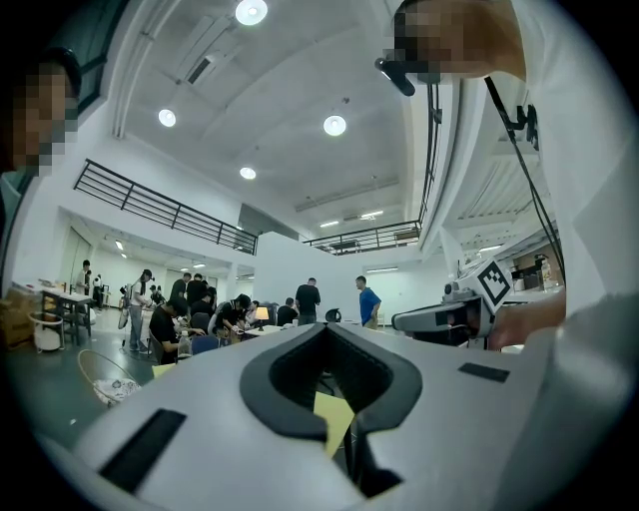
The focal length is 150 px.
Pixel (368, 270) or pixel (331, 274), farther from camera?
pixel (368, 270)
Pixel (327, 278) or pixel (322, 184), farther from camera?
pixel (322, 184)
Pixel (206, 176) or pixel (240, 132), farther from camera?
pixel (206, 176)
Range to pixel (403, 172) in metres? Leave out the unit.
5.00
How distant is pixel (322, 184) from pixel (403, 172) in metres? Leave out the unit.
3.24
